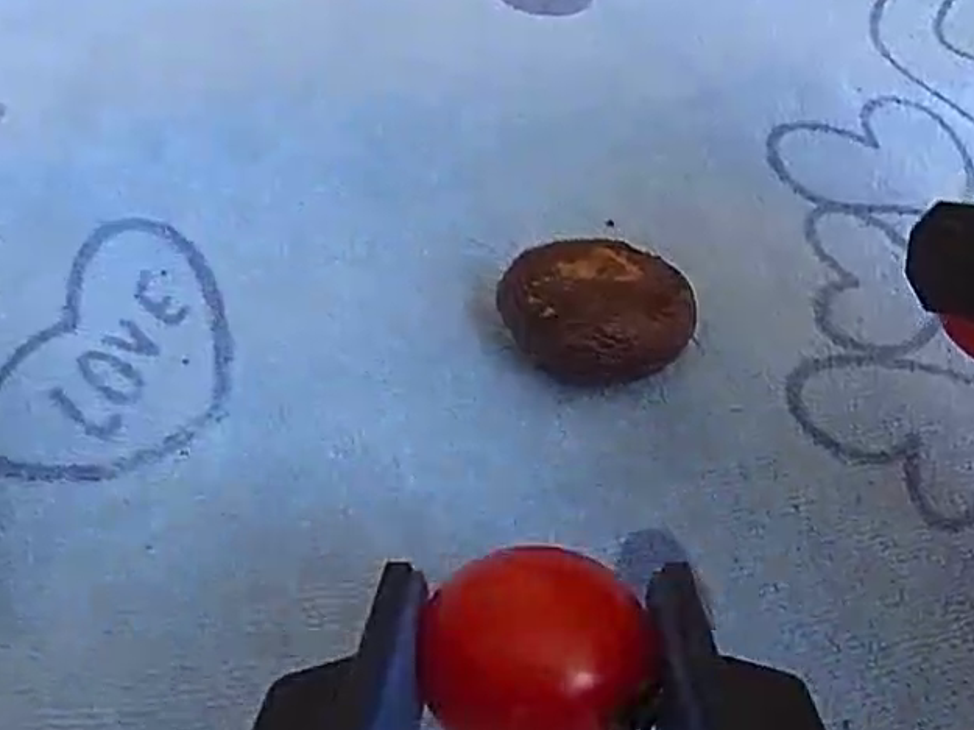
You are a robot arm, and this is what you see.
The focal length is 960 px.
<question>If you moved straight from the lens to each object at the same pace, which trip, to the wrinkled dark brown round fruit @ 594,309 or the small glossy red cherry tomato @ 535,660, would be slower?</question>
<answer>the wrinkled dark brown round fruit</answer>
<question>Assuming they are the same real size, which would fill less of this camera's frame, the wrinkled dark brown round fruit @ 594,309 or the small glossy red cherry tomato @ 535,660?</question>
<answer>the wrinkled dark brown round fruit</answer>
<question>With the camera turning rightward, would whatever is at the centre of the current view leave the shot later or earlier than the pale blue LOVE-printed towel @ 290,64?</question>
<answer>later</answer>
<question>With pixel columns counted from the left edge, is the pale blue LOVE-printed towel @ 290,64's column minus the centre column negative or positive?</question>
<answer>negative</answer>
